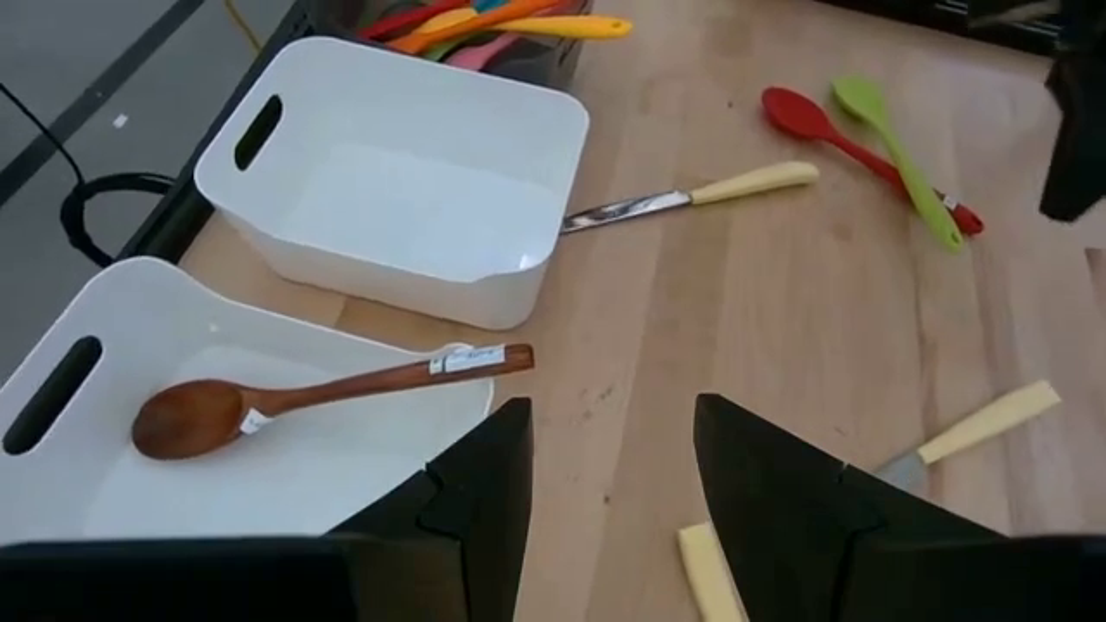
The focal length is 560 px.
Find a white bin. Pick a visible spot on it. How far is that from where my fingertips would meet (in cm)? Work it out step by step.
Where the fingertips would meet: at (609, 414), depth ≈ 11.0 cm
White bin: at (393, 199), depth ≈ 39.1 cm
Forward = object depth - fingertip depth = 39.1 - 11.0 = 28.1 cm
Right of the fingertips ≈ -12.5 cm
Down from the fingertips ≈ -10.1 cm
Distance = sqrt(forward^2 + right^2 + down^2) = sqrt(28.1^2 + (-12.5)^2 + (-10.1)^2) = 32.4 cm
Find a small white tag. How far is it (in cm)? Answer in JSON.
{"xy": [254, 422], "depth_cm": 27.7}
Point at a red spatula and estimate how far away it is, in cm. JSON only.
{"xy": [792, 113], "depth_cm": 46.0}
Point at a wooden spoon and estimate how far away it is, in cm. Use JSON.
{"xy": [201, 413], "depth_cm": 28.7}
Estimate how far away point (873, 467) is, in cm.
33.1
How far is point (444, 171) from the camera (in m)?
0.407
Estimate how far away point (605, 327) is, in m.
0.359
